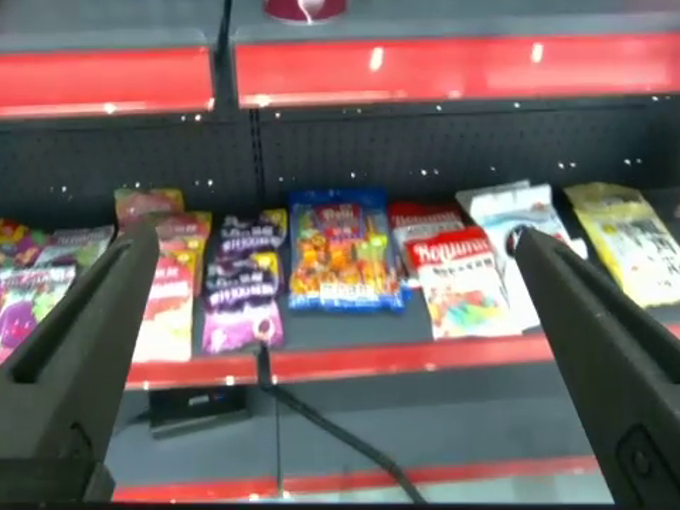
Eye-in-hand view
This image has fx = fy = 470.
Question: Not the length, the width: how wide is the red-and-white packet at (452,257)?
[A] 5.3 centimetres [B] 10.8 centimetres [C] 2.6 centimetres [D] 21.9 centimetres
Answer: [B]

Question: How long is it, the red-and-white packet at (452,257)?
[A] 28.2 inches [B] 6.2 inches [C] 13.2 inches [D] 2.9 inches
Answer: [B]

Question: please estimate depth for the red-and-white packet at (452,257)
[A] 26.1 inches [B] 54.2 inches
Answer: [A]

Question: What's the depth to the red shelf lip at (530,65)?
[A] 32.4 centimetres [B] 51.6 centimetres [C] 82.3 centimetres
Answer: [A]

